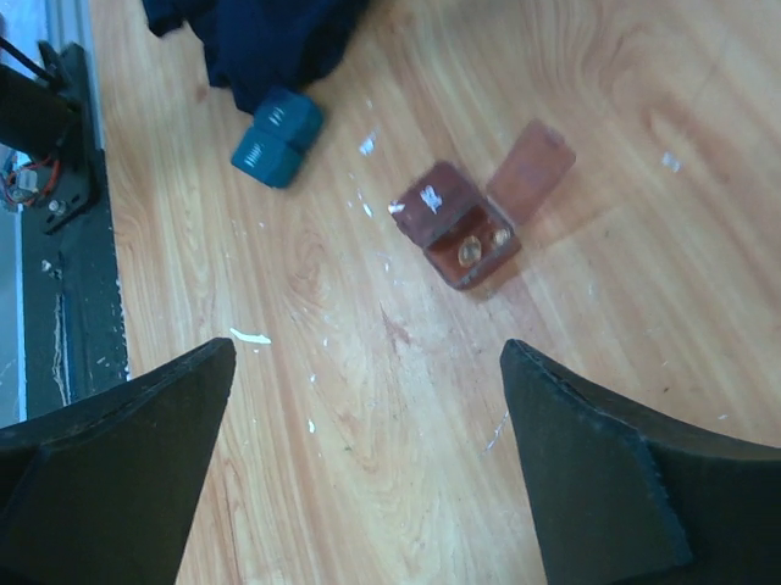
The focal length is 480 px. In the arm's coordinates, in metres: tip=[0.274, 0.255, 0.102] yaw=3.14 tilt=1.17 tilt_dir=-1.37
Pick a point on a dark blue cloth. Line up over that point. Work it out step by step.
Dark blue cloth: pixel (261, 43)
Spot straight below the gripper: (455, 374)
Gap right in the image ≈ -0.097 m
Gap up in the image ≈ 0.195 m
Image right, in the arm's axes = (cos(yaw), sin(yaw)) = (cos(3.14), sin(3.14)) = (-1.000, 0.002)
Image up, in the arm's axes = (-sin(yaw), cos(yaw)) = (-0.002, -1.000)
Move = gap right × image right + gap up × image up = -0.097 × (-1.000, 0.002) + 0.195 × (-0.002, -1.000) = (0.097, -0.195) m
New position = tip + move = (0.274, 0.255) + (0.097, -0.195) = (0.371, 0.060) m
Distance to move = √(0.097² + (-0.195)²) = 0.218 m
Lined up already (within 0.02 m)? 0.218 ≥ 0.02, so no
